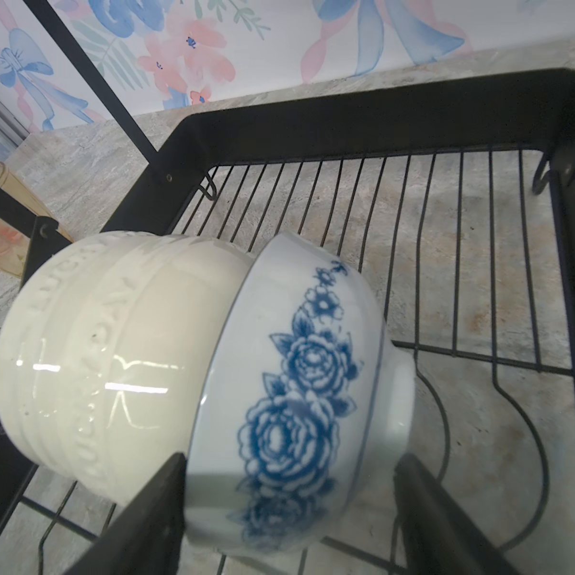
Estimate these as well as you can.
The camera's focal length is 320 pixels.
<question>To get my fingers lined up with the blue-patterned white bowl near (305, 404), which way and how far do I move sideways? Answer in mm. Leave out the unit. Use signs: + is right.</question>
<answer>+4</answer>
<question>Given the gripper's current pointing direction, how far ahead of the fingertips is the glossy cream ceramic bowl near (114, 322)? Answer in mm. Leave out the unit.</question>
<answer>24</answer>
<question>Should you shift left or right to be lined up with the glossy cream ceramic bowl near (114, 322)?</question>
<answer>left</answer>
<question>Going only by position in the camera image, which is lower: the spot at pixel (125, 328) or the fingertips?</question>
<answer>the fingertips</answer>
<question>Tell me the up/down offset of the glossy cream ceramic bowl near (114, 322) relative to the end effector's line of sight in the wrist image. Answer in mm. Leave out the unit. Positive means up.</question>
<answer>+34</answer>
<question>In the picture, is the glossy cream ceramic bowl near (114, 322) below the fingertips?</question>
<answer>no</answer>
